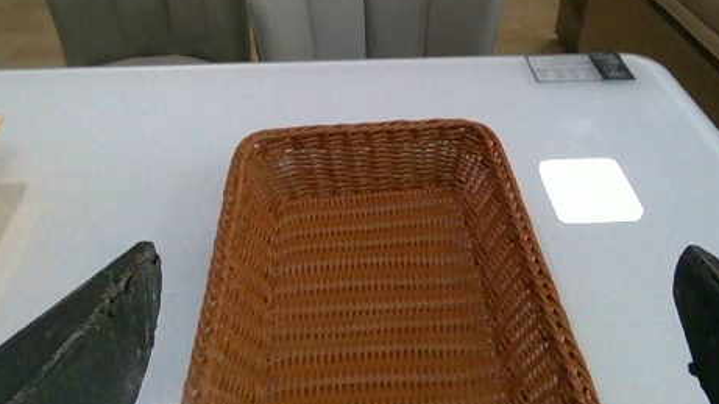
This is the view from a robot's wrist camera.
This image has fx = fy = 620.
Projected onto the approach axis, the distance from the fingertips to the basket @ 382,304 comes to 27.7 cm.
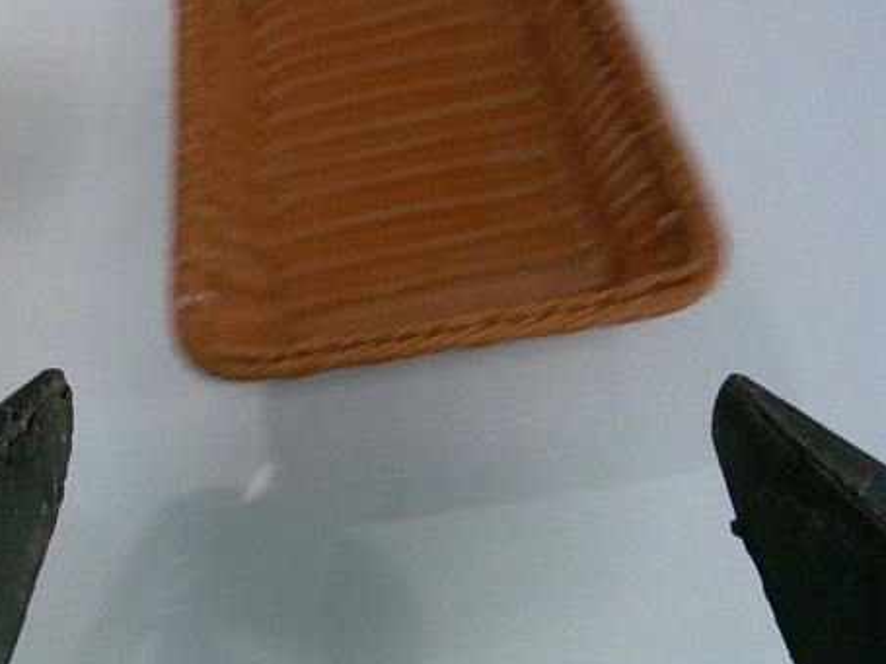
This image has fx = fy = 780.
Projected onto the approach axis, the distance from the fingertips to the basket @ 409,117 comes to 35.5 cm.
